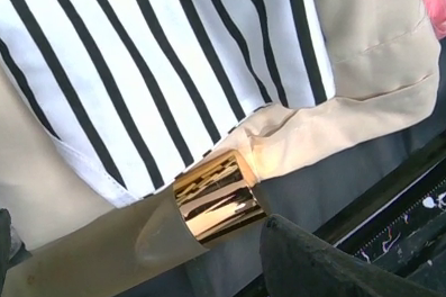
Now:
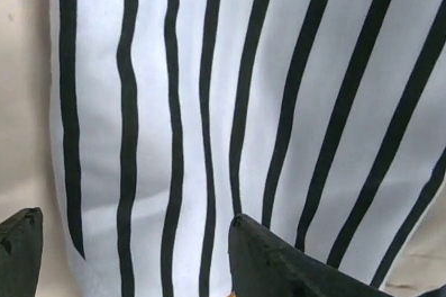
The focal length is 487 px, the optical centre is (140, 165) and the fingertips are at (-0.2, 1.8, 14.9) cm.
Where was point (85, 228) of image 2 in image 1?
[49, 116]
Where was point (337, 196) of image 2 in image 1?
[245, 18]
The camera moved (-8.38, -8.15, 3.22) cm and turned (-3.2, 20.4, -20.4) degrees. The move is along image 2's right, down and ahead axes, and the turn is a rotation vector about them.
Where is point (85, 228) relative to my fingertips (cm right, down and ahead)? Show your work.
Match in image 1: (49, 116)
Lens distortion: small
Without the rotation = (49, 116) rotated by (3.2, -20.4, 20.4) degrees = (-117, 13)
Disparity in y = 13 - 228 = -215 px
Pixels from centre = 13 - 165 = -152 px
Depth = (focal length · move down - pixels from centre · move ahead) / disparity = (487 · (-8.15) - (-152) · 3.22) / (-215) = (-3969.05 - (-489.44)) / (-215) = -3479.61 / (-215) = 16.2 cm
Right of the camera = (x - centre x) · depth / focal length = (85 - 140) · 16.2 / 487 = -1.8 cm
Down from the camera = (y - centre y) · depth / focal length = (228 - 165) · 16.2 / 487 = 2.1 cm
Offset = (right, down, depth) - fingertips = (-1.8, 2.1, 16.2) - (-0.2, 1.8, 14.9) = (-1.6, 0.3, 1.3) cm
Between the fingers? maybe
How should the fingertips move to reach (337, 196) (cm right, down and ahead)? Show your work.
Match in image 1: (245, 18)
Lens distortion: small
Without the rotation = (245, 18) rotated by (3.2, -20.4, 20.4) degrees = (122, 8)
Disparity in x = 122 - 337 = -215 px
Pixels from centre = 122 - 140 = -18 px
Depth = (focal length · move right - pixels from centre · move ahead) / disparity = (487 · (-8.38) - (-18) · 3.22) / (-215) = (-4081.06 - (-57.96)) / (-215) = -4023.1 / (-215) = 18.7 cm
Right of the camera = (x - centre x) · depth / focal length = (337 - 140) · 18.7 / 487 = 7.6 cm
Down from the camera = (y - centre y) · depth / focal length = (196 - 165) · 18.7 / 487 = 1.2 cm
Offset = (right, down, depth) - fingertips = (7.6, 1.2, 18.7) - (-0.2, 1.8, 14.9) = (7.8, -0.6, 3.8) cm
Between the fingers? no
